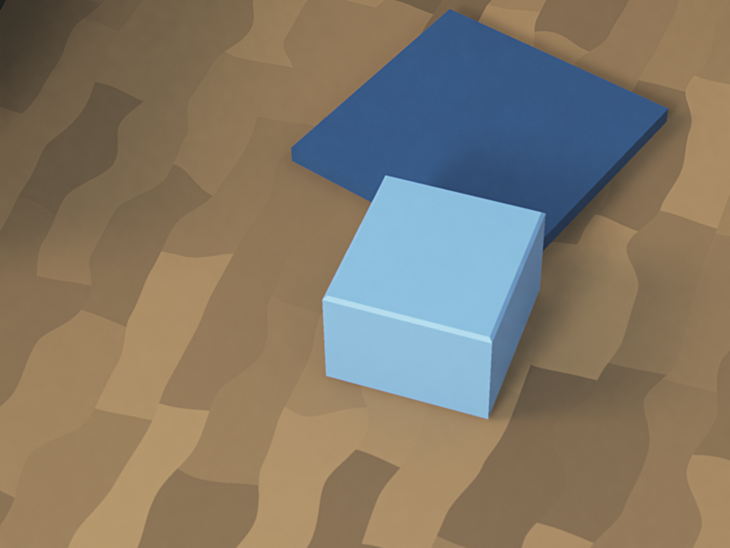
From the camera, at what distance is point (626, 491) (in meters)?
0.509

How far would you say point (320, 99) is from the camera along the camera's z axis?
0.624 meters

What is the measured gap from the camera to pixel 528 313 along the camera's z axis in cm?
55.0

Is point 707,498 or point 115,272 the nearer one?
point 707,498

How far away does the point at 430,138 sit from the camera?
1.972 feet

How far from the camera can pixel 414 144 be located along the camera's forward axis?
59.9 cm

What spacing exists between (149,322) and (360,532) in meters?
0.101

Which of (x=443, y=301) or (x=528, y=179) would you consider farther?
(x=528, y=179)

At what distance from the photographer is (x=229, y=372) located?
0.541 meters

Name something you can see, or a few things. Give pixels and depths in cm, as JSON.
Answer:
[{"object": "block", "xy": [433, 295], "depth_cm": 51.3}]

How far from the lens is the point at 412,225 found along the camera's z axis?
532 millimetres

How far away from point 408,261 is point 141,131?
0.443ft

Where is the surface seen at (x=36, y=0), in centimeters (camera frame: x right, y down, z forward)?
(-12.0, -10.0, 66.4)

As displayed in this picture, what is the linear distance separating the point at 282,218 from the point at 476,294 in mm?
95

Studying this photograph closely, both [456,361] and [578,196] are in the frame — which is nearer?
[456,361]

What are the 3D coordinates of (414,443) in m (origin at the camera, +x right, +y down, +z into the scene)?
(0.014, 0.048, 0.522)

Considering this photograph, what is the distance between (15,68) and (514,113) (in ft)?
0.577

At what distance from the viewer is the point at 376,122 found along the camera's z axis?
60.7cm
